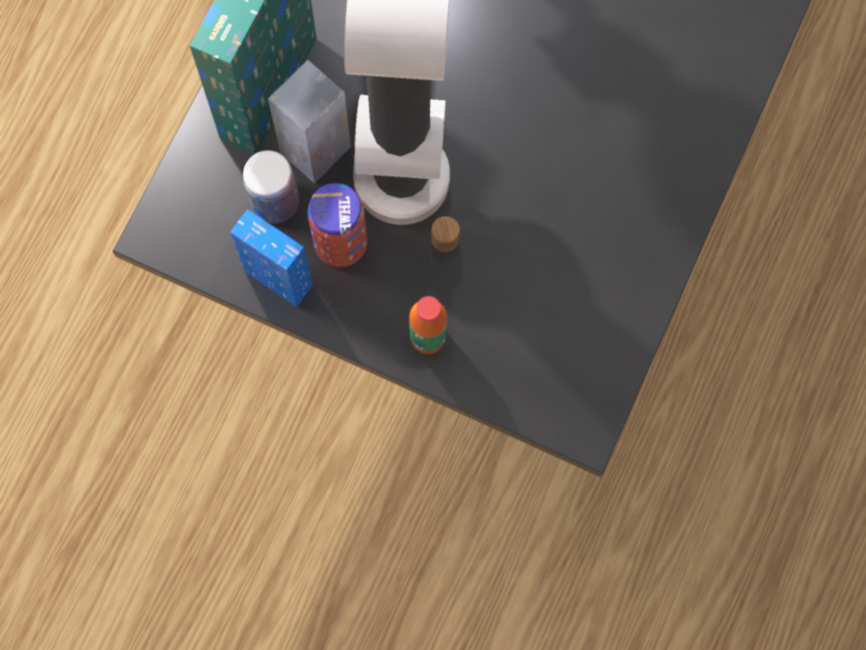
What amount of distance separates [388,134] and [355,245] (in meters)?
0.211

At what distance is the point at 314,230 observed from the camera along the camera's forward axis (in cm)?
211.9

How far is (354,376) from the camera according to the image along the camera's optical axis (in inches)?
120.03

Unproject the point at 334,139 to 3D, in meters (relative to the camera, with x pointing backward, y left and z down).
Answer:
(-2.197, 0.133, -0.250)

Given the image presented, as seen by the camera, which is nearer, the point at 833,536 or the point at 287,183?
the point at 287,183

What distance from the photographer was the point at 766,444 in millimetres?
3022

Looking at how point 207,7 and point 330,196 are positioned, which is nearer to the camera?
point 330,196

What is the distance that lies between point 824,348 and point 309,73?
1.373m

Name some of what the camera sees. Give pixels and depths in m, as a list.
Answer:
- box (249,62): 2.053 m
- jar (337,224): 2.094 m

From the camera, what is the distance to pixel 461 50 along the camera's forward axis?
2320 millimetres

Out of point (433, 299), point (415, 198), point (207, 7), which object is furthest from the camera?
point (207, 7)

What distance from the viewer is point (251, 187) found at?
2.141 metres

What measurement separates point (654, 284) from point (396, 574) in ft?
3.137

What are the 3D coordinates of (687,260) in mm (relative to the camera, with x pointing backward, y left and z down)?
(-2244, -351, -89)

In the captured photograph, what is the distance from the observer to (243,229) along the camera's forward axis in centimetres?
206.7

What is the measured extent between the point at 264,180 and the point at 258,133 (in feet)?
0.408

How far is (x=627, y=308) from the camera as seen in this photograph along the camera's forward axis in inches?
87.61

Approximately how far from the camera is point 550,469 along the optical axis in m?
3.007
